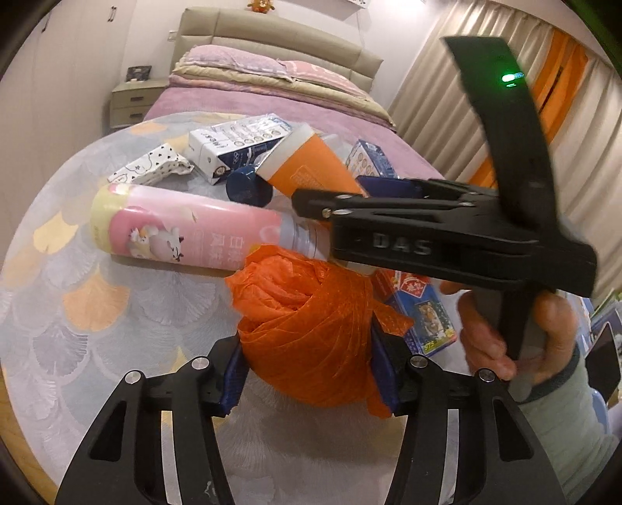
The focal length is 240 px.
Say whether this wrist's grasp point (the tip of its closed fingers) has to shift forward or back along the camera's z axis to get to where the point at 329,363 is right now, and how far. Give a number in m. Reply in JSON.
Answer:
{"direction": "back", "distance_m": 0.039}

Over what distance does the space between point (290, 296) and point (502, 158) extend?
0.100m

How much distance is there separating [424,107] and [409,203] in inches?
101.16

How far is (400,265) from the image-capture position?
0.080 metres

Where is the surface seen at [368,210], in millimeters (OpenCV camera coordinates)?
(22, -18, 89)

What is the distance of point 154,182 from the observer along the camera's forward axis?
180 millimetres

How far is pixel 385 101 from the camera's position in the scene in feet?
7.296

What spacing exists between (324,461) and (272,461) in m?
0.032

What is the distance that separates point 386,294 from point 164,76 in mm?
2308

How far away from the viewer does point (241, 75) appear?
1077mm

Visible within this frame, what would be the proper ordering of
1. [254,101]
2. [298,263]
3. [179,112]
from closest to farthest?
[298,263] < [179,112] < [254,101]

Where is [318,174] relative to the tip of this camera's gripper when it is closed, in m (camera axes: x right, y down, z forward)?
(0.004, -0.084, 0.006)

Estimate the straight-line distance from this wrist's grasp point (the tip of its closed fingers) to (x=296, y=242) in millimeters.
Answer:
51

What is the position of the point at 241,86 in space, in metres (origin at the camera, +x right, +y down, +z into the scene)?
(-0.407, -1.005, 1.099)

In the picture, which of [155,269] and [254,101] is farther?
[254,101]

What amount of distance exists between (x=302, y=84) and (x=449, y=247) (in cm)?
165.2

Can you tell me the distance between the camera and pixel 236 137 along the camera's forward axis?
0.220 m

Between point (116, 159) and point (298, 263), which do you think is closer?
point (298, 263)

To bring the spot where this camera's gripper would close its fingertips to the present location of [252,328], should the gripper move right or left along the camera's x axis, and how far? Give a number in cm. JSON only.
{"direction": "left", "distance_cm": 2.4}

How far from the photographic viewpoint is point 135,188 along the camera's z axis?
116mm

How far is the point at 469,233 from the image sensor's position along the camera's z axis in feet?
0.206

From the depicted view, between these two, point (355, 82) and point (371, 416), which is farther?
point (355, 82)

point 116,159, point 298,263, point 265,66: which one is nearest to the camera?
point 298,263

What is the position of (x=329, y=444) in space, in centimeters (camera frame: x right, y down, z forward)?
(1.1, 11.6, 11.4)

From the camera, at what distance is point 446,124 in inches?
66.86

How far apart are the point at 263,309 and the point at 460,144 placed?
89.55 inches

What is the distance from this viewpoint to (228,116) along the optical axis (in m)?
0.326
